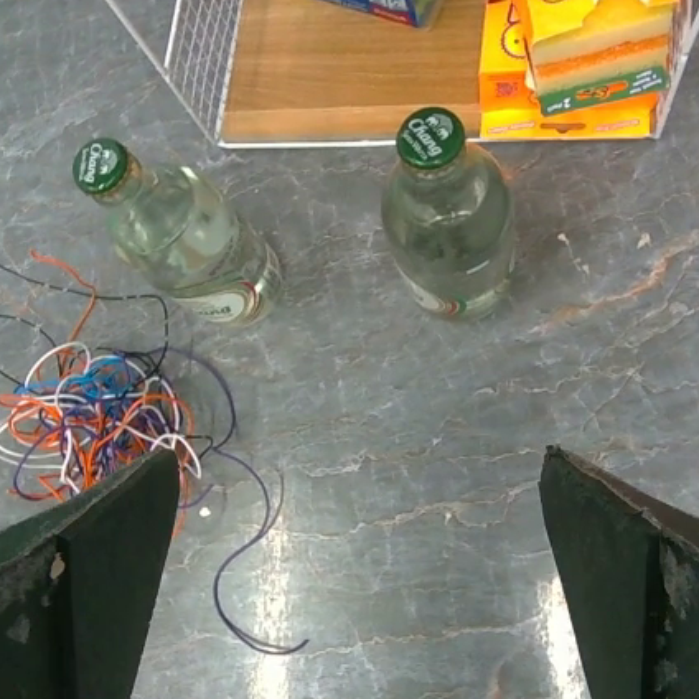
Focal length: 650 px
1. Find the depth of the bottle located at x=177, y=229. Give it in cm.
approx. 31.7 centimeters
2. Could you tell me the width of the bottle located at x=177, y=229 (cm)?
approx. 5.8 centimeters
